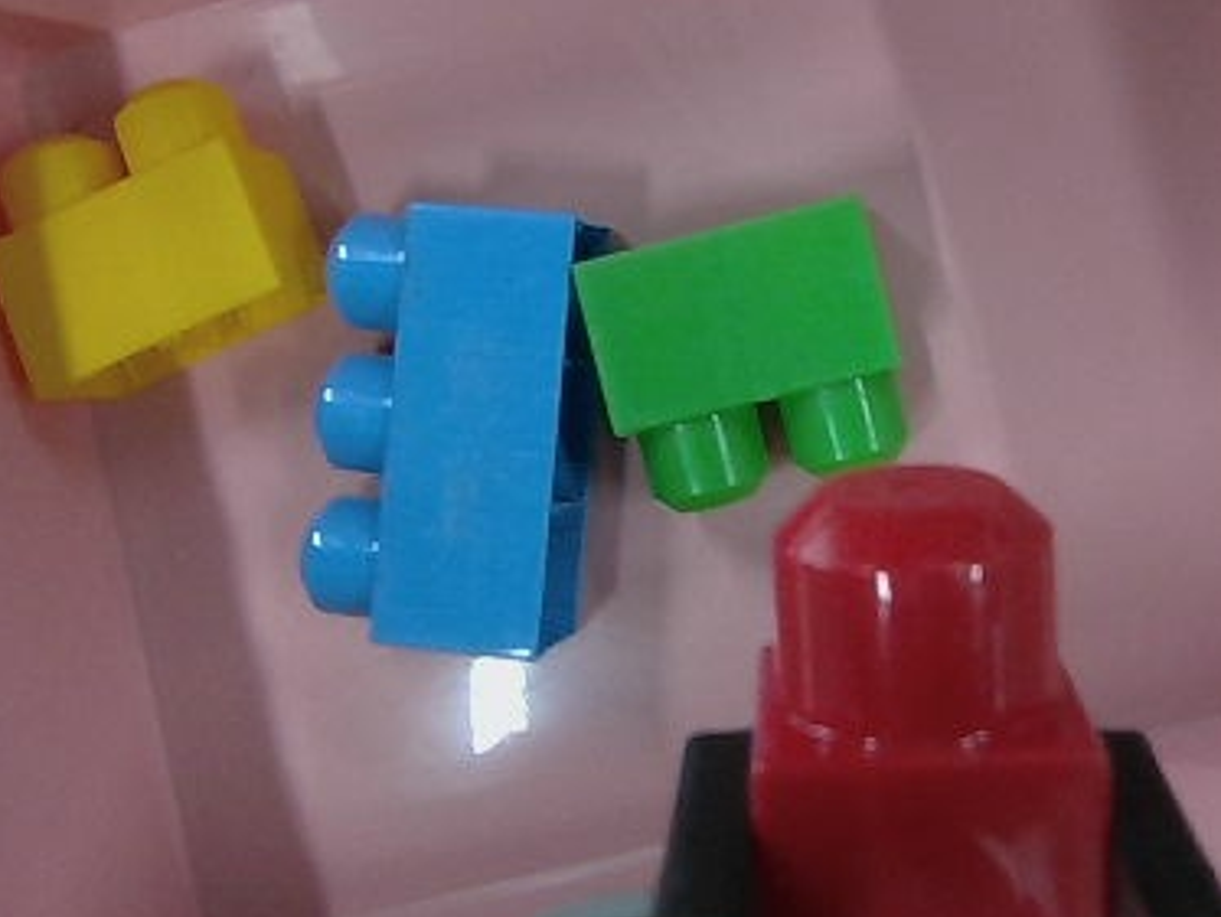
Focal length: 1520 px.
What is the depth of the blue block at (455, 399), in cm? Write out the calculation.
True size ≈ 9.4 cm
Opposite edges: (435, 647), (472, 208)
Size in pixels = √((472 - 435)² + (647 - 208)²) = 441 px
Depth = focal length × true size / size in pixels = 1520 × 9.4 / 441 = 32.4 cm
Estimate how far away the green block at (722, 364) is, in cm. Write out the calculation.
True size ≈ 6.2 cm
Opposite edges: (606, 394), (891, 323)
Size in pixels = √((891 - 606)² + (394 - 323)²) = 294 px
Depth = focal length × true size / size in pixels = 1520 × 6.2 / 294 = 32.1 cm
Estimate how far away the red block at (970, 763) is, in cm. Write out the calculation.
True size ≈ 3.1 cm
Opposite edges: (755, 763), (1105, 763)
Size in pixels = 1105 - 755 = 350 px
Depth = focal length × true size / size in pixels = 1520 × 3.1 / 350 = 13.5 cm
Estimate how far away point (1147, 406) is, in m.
0.346
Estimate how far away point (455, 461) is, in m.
0.325
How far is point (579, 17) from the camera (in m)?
0.363
